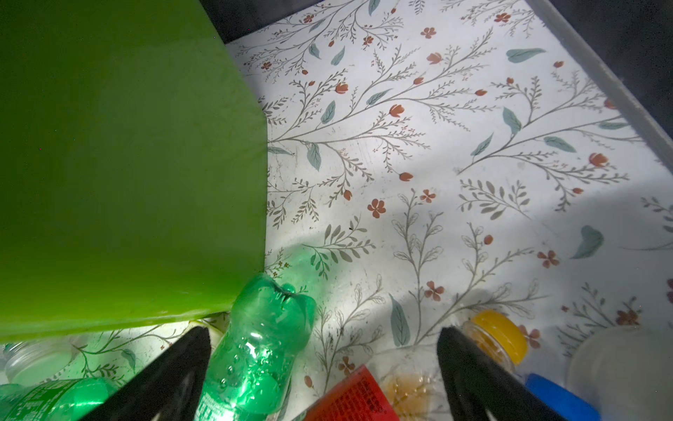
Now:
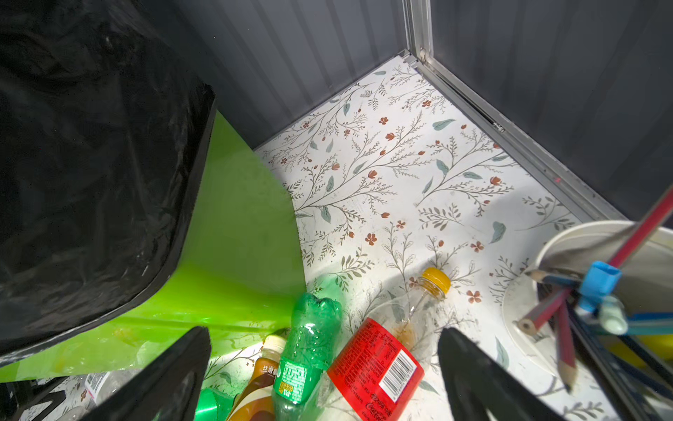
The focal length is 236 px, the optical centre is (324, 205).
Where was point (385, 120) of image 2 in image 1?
[431, 32]
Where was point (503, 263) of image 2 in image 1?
[589, 296]
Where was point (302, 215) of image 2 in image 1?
[278, 150]
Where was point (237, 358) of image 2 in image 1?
[149, 334]
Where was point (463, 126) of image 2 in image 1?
[557, 64]
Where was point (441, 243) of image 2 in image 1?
[488, 240]
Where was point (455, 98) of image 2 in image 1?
[552, 17]
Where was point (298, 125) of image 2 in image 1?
[296, 18]
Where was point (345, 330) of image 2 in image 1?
[314, 339]
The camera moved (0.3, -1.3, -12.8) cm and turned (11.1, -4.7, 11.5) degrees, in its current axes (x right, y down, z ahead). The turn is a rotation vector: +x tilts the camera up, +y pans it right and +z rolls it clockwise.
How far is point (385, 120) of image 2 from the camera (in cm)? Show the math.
In image 1: (431, 32)
Lens distortion: small, but non-square pixels can throw off triangulation
Depth by eye ≈ 42.9 cm
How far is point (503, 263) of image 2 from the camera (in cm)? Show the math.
In image 1: (589, 296)
Lens distortion: small
Without the rotation = (589, 296) rotated by (-11.1, 4.7, -11.5) degrees = (684, 296)
Parallax in x = 684 - 503 = 181 px
Pixels from centre = 684 - 324 = 360 px
Depth = (focal length * move right - pixels from centre * move ahead) / parallax = (236 * 0.3 - 360 * (-12.8)) / 181 = (70.8 - (-4608)) / 181 = 4678.8 / 181 = 25.8 cm
